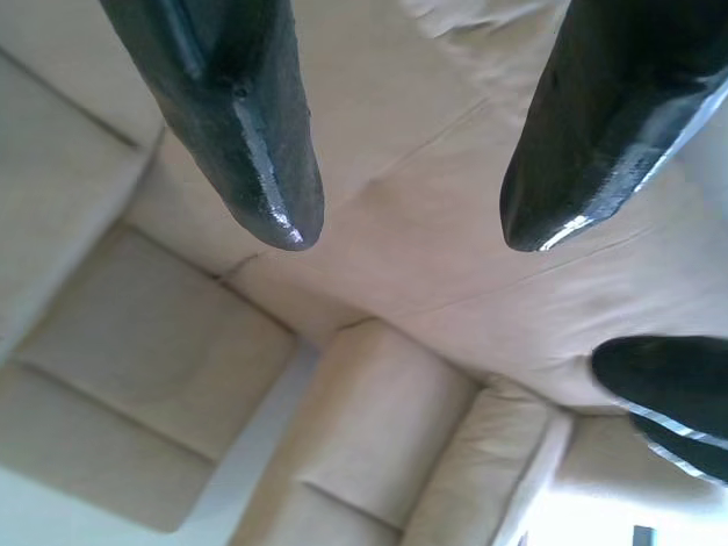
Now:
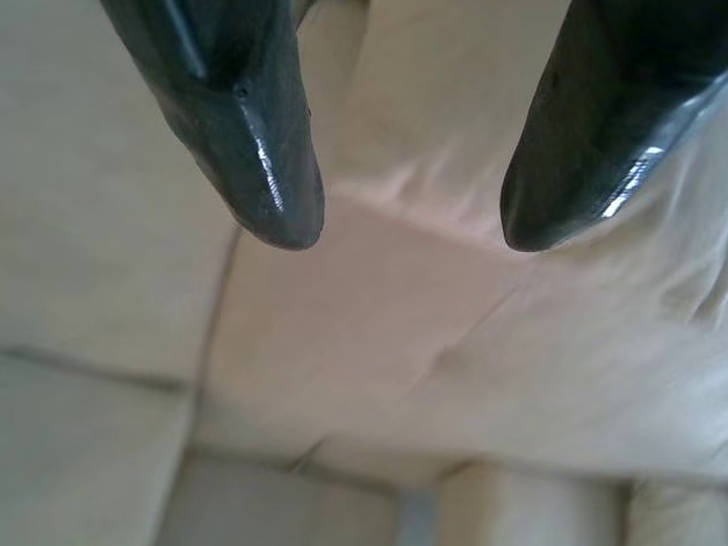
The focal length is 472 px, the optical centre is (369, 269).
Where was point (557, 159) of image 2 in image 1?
on the gripper
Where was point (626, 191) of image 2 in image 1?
on the gripper
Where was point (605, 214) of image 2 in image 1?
on the gripper
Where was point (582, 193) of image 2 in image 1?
on the gripper
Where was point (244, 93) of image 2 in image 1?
on the gripper
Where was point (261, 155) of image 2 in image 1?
on the gripper
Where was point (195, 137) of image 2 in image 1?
on the gripper
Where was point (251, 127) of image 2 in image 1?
on the gripper
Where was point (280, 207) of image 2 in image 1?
on the gripper
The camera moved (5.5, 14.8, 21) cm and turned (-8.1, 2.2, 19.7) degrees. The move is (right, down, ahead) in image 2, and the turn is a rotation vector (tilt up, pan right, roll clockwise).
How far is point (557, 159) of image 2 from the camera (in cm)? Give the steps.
Match in image 1: it moves with the camera, so can't triangulate
Depth by eye ≈ 7.2 cm
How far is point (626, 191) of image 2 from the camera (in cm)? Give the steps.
Match in image 1: it moves with the camera, so can't triangulate
Depth by eye ≈ 7.0 cm
